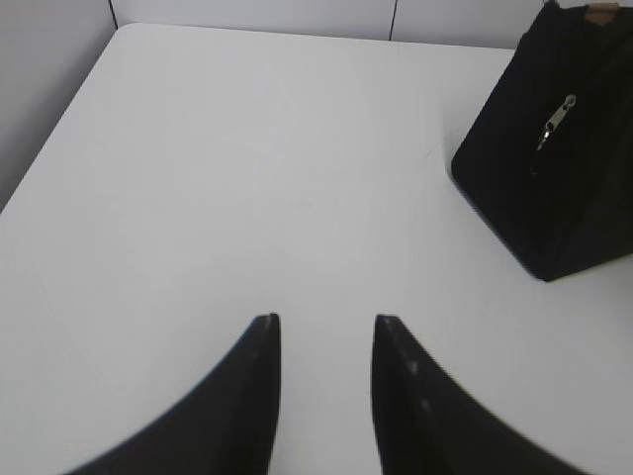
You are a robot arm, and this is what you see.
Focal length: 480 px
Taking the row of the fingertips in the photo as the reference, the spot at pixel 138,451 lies below it.
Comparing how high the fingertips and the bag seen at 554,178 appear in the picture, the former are lower.
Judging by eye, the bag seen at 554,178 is 0.369 m from the camera.
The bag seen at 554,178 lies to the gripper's right.
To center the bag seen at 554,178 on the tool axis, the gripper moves 0.173 m to the right and 0.025 m down.
